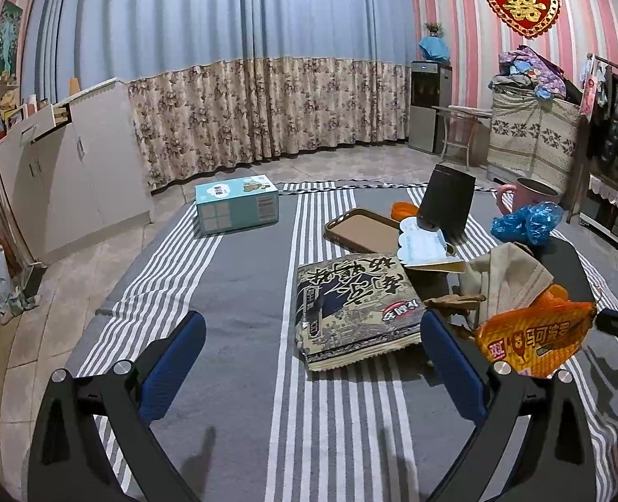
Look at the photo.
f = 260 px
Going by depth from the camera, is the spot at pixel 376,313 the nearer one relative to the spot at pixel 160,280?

yep

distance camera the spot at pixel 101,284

The camera sees the spot at pixel 101,284 at a depth of 945mm.

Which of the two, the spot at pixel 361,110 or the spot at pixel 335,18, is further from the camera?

Of the spot at pixel 361,110 and the spot at pixel 335,18, the more distant from the viewpoint is the spot at pixel 361,110.

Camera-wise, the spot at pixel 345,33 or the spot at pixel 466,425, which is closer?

Of the spot at pixel 345,33 and the spot at pixel 466,425, the camera is closer to the spot at pixel 466,425.

